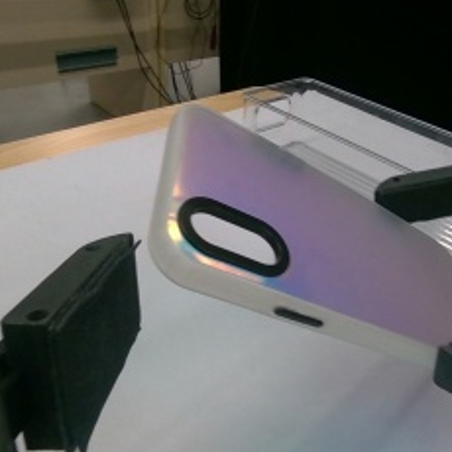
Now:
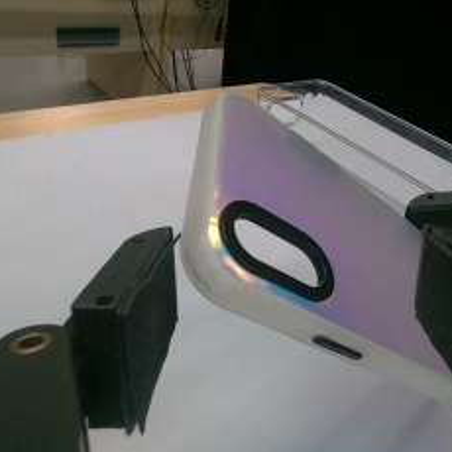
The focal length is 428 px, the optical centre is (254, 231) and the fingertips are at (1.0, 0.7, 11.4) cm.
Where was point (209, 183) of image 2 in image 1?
[169, 185]
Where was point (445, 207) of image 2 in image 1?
[410, 187]
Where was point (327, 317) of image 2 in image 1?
[284, 290]
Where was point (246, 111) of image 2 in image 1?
[205, 116]
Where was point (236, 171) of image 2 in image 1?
[196, 172]
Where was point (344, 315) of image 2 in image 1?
[301, 287]
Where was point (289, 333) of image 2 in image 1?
[250, 306]
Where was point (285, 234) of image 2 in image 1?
[243, 223]
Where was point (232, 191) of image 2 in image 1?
[191, 189]
